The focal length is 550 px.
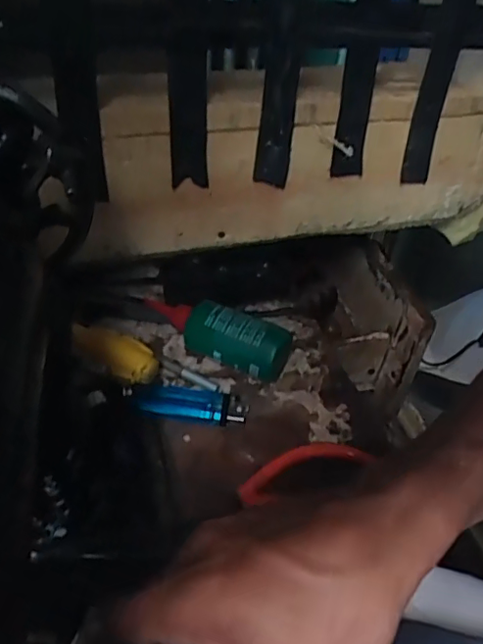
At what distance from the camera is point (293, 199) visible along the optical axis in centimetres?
48.4

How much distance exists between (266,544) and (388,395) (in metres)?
0.39

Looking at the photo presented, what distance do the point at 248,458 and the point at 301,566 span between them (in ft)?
0.50

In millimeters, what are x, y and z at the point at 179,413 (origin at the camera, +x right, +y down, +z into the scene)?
(-43, 63, 378)

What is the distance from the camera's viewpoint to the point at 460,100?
1.615ft

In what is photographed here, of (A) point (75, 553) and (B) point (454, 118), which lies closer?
(A) point (75, 553)

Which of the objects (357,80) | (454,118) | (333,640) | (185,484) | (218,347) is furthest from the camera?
(454,118)

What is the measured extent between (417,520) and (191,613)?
0.10m

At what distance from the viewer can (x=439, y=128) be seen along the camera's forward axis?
0.49 meters

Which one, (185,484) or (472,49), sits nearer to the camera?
(185,484)

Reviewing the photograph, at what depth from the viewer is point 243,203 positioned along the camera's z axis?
47.2cm

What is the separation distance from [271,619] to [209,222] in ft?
1.10

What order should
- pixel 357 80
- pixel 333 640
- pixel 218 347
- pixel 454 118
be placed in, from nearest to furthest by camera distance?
pixel 333 640 → pixel 218 347 → pixel 357 80 → pixel 454 118

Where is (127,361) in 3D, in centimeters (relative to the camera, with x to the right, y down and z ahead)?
(-8.0, 2.8, 38.4)

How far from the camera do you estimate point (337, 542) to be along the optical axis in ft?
0.69

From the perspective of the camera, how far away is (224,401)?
15.30 inches

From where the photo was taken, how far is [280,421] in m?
0.39

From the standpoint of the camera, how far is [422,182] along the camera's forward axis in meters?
0.52

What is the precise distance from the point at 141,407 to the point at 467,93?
0.39 m

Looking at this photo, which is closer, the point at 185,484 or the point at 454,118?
the point at 185,484

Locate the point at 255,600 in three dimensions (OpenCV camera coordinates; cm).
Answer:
(0.5, 10.4, 20.2)

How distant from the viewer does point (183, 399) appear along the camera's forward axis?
0.39 metres

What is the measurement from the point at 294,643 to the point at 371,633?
0.03 meters
